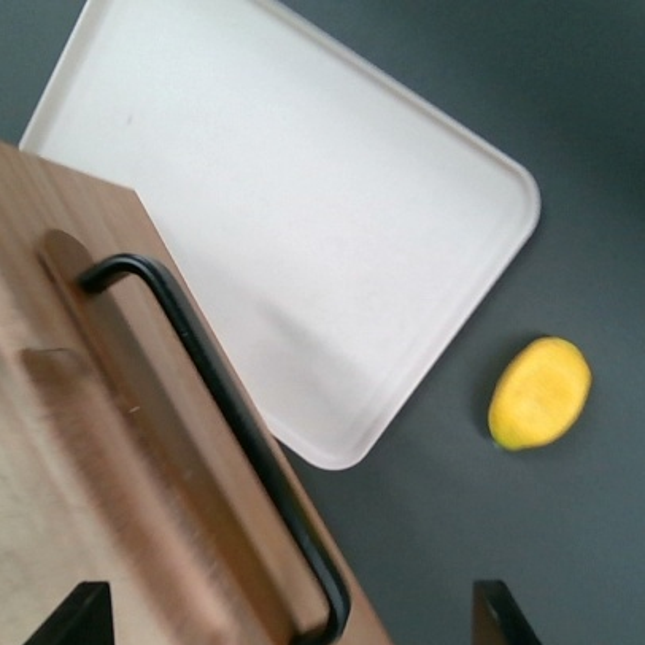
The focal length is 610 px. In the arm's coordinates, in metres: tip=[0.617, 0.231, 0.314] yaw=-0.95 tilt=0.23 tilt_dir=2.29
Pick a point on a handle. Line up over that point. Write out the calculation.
Handle: pixel (104, 274)
Going straight down, the gripper lands at: (410, 387)
Error right in the picture ≈ -0.084 m
Error up in the picture ≈ 0.084 m
Picture right, in the arm's axes = (cos(yaw), sin(yaw)) = (cos(-0.95), sin(-0.95)) = (0.582, -0.813)
Picture up, in the arm's axes = (-sin(yaw), cos(yaw)) = (0.813, 0.582)
Move = error right × picture right + error up × picture up = -0.084 × (0.582, -0.813) + 0.084 × (0.813, 0.582) = (0.019, 0.117) m
Goal = tip + move = (0.617, 0.231) + (0.019, 0.117) = (0.636, 0.348) m
Length of the move = √(0.019² + 0.117²) = 0.119 m
Lined up already (within 0.02 m)? 0.119 ≥ 0.02, so no
